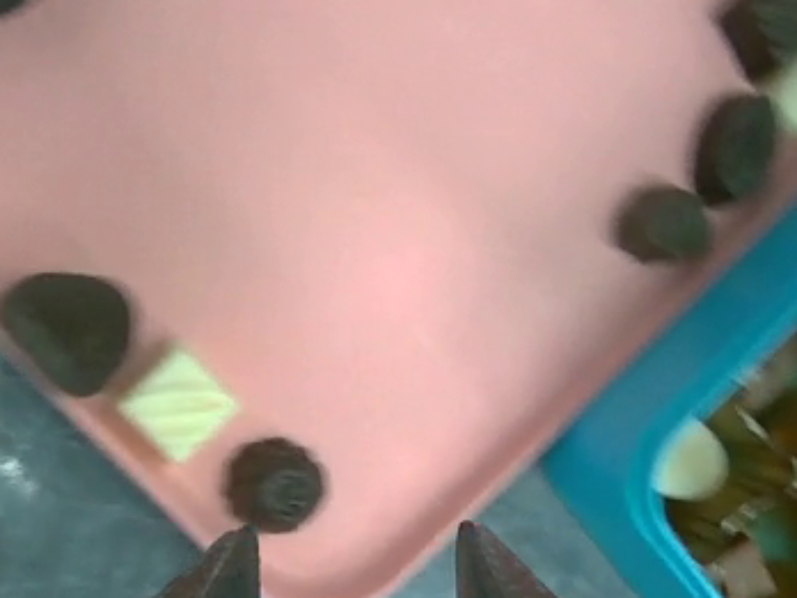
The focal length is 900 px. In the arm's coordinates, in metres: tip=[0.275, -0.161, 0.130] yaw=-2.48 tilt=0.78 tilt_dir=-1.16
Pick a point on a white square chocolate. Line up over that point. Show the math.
White square chocolate: pixel (177, 406)
Spot straight below the gripper: (267, 450)
Error right in the picture ≈ -0.026 m
Error up in the picture ≈ 0.014 m
Picture right, in the arm's axes = (cos(yaw), sin(yaw)) = (cos(-2.48), sin(-2.48)) = (-0.789, -0.614)
Picture up, in the arm's axes = (-sin(yaw), cos(yaw)) = (0.614, -0.789)
Move = error right × picture right + error up × picture up = -0.026 × (-0.789, -0.614) + 0.014 × (0.614, -0.789) = (0.029, 0.005) m
New position = tip + move = (0.275, -0.161) + (0.029, 0.005) = (0.304, -0.156) m
Distance to move = √(0.029² + 0.005²) = 0.029 m
Already lined up (within 0.02 m)? 0.029 ≥ 0.02, so no
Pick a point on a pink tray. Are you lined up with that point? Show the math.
Pink tray: pixel (344, 120)
Spot straight below the gripper: (267, 450)
Error right in the picture ≈ 0.024 m
Error up in the picture ≈ 0.093 m
Picture right, in the arm's axes = (cos(yaw), sin(yaw)) = (cos(-2.48), sin(-2.48)) = (-0.789, -0.614)
Picture up, in the arm's axes = (-sin(yaw), cos(yaw)) = (0.614, -0.789)
Move = error right × picture right + error up × picture up = 0.024 × (-0.789, -0.614) + 0.093 × (0.614, -0.789) = (0.038, -0.088) m
New position = tip + move = (0.275, -0.161) + (0.038, -0.088) = (0.313, -0.249) m
Distance to move = √(0.038² + (-0.088)²) = 0.096 m
Lined up (within 0.02 m)? 0.096 ≥ 0.02, so no
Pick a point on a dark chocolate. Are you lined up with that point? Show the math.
Dark chocolate: pixel (69, 321)
Spot straight below the gripper: (267, 450)
Error right in the picture ≈ -0.051 m
Error up in the picture ≈ 0.037 m
Picture right, in the arm's axes = (cos(yaw), sin(yaw)) = (cos(-2.48), sin(-2.48)) = (-0.789, -0.614)
Picture up, in the arm's axes = (-sin(yaw), cos(yaw)) = (0.614, -0.789)
Move = error right × picture right + error up × picture up = -0.051 × (-0.789, -0.614) + 0.037 × (0.614, -0.789) = (0.063, 0.002) m
New position = tip + move = (0.275, -0.161) + (0.063, 0.002) = (0.338, -0.159) m
Distance to move = √(0.063² + 0.002²) = 0.063 m
Lined up (within 0.02 m)? 0.063 ≥ 0.02, so no
